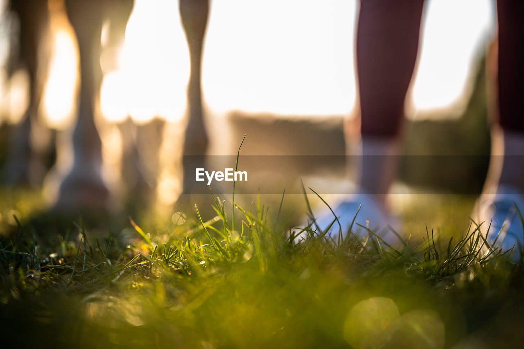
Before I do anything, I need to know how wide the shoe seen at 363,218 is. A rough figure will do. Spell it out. eight centimetres
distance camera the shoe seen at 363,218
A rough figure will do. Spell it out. eighty-two centimetres
